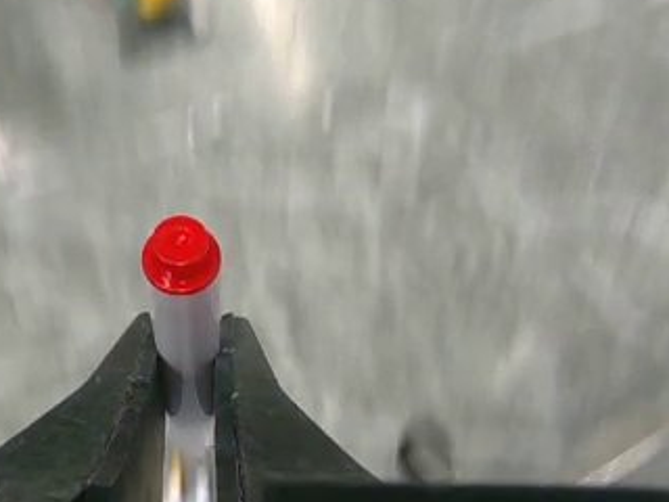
- Looking at this photo, what's the depth of the spot at (603, 13) in centimeters?
= 37.1
- How far is the spot at (628, 120) from me, looking through this camera in centimeters?
= 37.6
- How far is the spot at (268, 47) located from the spot at (222, 339) in centimeters?
= 25.1
